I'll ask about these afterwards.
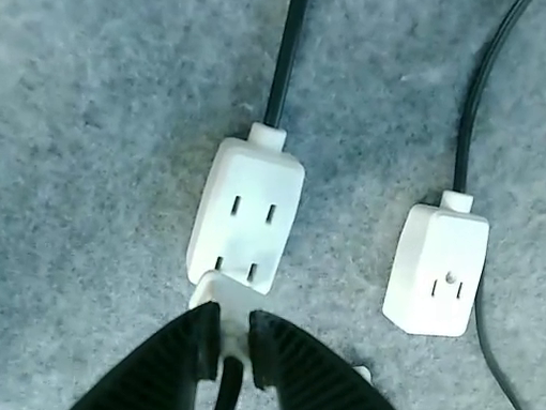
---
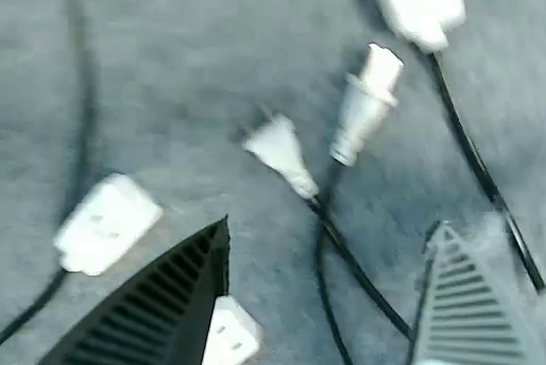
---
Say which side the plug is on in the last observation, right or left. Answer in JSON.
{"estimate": "right"}
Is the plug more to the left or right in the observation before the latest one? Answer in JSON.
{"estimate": "right"}
